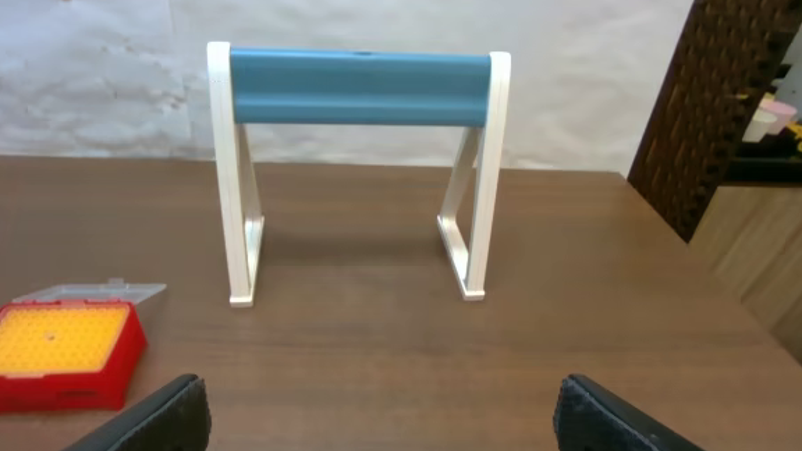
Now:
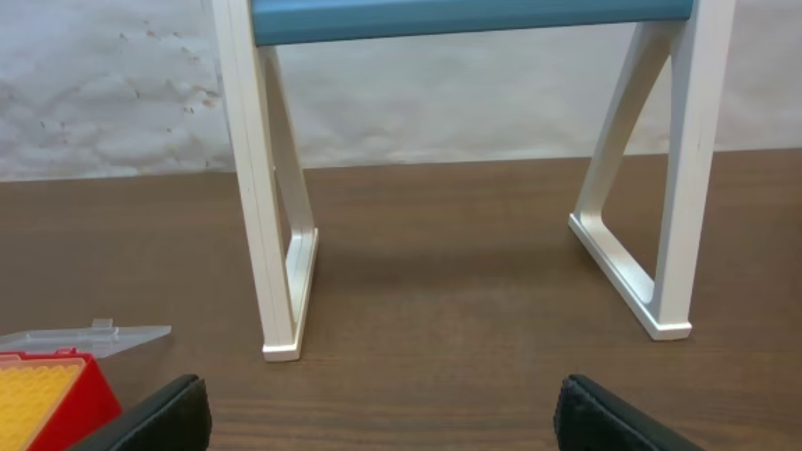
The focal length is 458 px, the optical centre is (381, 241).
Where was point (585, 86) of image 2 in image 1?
hidden
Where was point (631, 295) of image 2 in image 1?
[458, 273]
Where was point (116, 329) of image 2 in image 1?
[126, 284]
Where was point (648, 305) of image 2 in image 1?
[464, 279]
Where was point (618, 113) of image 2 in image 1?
[460, 162]
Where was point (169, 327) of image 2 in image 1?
[164, 284]
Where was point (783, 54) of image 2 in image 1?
[594, 109]
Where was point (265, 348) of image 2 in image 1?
[231, 299]
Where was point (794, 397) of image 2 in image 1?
[525, 332]
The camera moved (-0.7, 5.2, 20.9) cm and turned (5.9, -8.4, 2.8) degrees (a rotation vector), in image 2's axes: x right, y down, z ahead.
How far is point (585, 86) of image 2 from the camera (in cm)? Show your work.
Match in image 1: hidden, so can't triangulate
Depth ≈ 57.2 cm
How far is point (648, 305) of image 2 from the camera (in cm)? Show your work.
Match in image 1: (464, 279)
Lens distortion: small
Corrected for the turn = (464, 279) rotated by (-5.9, 8.4, -2.8) degrees = (541, 324)
Disparity in x = 541 - 648 = -107 px
Pixels from centre = 541 - 381 = 160 px
Depth = (focal length * move right - pixels from centre * move ahead) / disparity = (458 * (-0.7) - 160 * 20.9) / (-107) = (-320.6 - 3344) / (-107) = -3664.6 / (-107) = 34.2 cm
